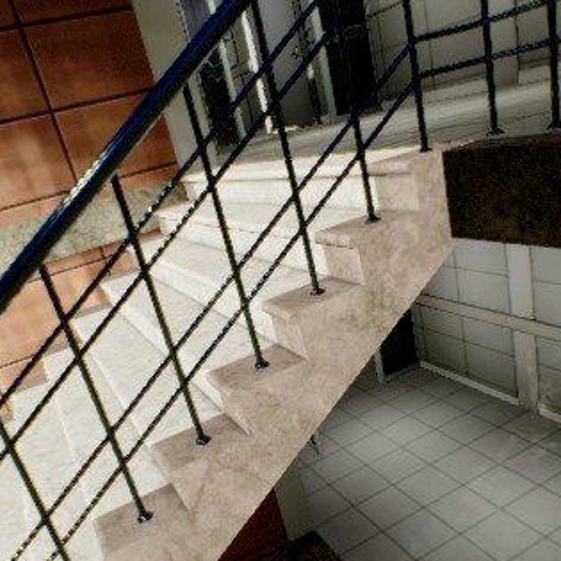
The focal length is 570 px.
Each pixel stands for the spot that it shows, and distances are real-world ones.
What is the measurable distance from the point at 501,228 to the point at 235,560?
4358mm

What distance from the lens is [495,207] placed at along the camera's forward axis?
188cm

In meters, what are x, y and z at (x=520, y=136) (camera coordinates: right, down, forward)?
(0.77, -0.45, 1.92)

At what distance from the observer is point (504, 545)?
459 centimetres

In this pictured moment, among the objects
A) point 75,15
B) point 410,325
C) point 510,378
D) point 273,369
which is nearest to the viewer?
point 273,369

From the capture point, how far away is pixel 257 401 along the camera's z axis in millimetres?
1850

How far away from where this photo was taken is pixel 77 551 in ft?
6.61

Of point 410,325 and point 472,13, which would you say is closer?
point 472,13

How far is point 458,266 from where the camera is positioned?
6.93m

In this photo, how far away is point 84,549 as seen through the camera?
2014 millimetres

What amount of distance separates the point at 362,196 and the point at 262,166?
1186 mm

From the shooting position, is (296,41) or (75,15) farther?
(296,41)

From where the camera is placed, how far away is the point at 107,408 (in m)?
2.79

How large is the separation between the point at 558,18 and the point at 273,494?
4732mm

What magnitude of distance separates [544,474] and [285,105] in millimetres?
6676

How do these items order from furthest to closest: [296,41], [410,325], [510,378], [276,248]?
[296,41]
[410,325]
[510,378]
[276,248]

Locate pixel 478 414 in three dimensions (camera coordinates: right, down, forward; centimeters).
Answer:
(238, 164, 667)

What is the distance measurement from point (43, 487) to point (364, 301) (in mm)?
1735

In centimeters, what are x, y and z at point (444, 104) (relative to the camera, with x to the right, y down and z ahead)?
(144, -150, 530)

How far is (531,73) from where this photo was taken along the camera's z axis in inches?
211

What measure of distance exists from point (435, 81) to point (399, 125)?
2.86 metres

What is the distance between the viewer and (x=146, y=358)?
9.31 ft

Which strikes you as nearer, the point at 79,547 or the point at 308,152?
the point at 79,547
